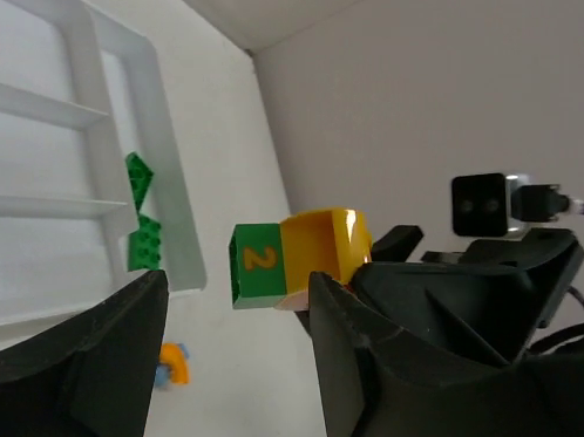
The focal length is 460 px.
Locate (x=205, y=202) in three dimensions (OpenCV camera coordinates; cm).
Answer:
(-10.6, -2.0, 55.8)

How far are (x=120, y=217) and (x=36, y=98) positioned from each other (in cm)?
10.9

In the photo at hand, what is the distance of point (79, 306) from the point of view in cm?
33.3

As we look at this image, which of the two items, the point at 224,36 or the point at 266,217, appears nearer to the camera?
the point at 266,217

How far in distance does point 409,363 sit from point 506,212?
0.242m

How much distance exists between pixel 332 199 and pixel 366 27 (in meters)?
0.314

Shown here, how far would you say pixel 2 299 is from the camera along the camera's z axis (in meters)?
0.282

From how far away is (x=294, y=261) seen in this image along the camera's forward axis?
193 millimetres

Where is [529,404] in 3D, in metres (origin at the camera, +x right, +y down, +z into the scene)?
(0.020, 0.015, 0.038)

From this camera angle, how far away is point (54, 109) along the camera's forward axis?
34.3 cm

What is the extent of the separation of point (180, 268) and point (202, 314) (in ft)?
0.222

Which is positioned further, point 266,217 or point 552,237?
point 266,217

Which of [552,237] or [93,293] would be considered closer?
[552,237]

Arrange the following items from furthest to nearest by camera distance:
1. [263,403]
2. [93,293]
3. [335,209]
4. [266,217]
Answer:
[266,217], [263,403], [93,293], [335,209]

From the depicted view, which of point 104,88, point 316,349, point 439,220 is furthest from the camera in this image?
point 439,220

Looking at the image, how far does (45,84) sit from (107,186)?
9.7 cm

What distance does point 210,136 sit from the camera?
62.0 centimetres

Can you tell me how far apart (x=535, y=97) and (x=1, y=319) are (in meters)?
0.755

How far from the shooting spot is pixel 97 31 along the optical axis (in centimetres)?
42.3

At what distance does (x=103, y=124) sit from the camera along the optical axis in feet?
1.255

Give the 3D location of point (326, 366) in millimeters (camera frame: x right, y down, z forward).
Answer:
(9, 39, 122)

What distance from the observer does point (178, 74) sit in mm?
591

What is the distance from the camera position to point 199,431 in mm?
421
